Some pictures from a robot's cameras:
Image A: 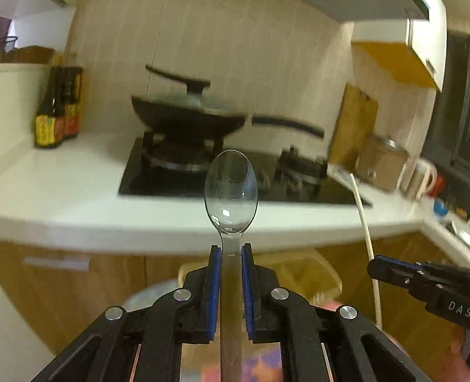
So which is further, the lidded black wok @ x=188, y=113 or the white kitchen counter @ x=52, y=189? the lidded black wok
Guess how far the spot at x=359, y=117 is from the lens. roughly 104.8 cm
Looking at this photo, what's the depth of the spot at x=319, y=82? roughly 91.8 cm
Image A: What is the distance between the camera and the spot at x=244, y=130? roughly 92.3 cm
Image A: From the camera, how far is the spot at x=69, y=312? roughly 34.5 cm
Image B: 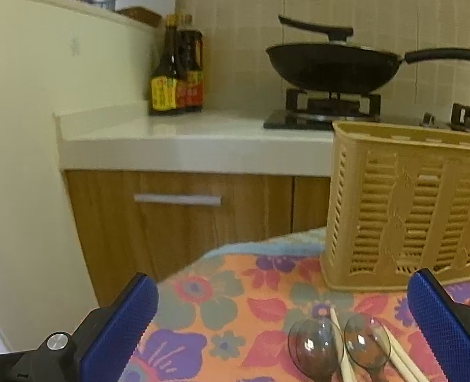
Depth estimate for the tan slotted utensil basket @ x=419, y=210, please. roughly 23.0 cm
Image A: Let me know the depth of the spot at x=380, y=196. roughly 80.0 cm
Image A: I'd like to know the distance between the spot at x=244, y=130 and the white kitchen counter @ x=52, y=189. roughly 76.4 cm
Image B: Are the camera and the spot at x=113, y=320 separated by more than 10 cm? no
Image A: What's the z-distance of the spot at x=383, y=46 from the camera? roughly 71.1 cm
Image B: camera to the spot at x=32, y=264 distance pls roughly 42.5 cm
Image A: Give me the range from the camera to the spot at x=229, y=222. roughly 13.0 cm
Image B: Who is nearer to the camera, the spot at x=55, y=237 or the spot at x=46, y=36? the spot at x=46, y=36
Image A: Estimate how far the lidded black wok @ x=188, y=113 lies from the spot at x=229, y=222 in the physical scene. roughly 35.9 cm
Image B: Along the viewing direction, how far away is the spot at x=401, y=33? roughly 81.9 cm
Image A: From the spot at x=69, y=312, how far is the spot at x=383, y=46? roughly 151.4 cm
